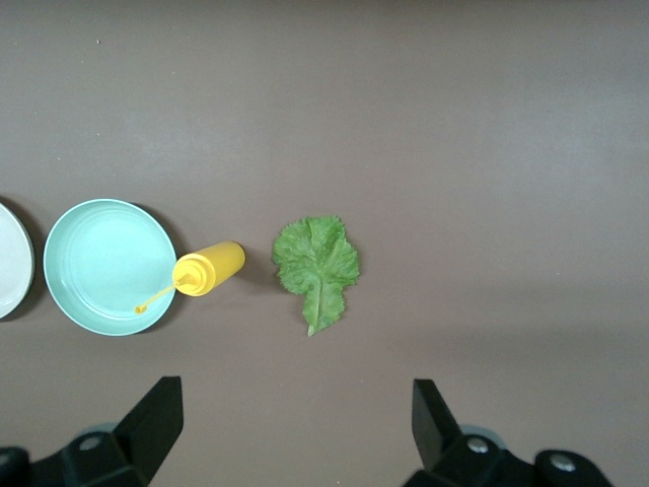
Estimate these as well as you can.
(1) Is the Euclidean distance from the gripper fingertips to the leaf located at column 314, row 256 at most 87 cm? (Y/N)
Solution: Y.
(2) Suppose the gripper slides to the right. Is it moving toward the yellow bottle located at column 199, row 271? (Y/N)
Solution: N.
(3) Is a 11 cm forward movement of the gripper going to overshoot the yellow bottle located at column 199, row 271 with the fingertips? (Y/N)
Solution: N.
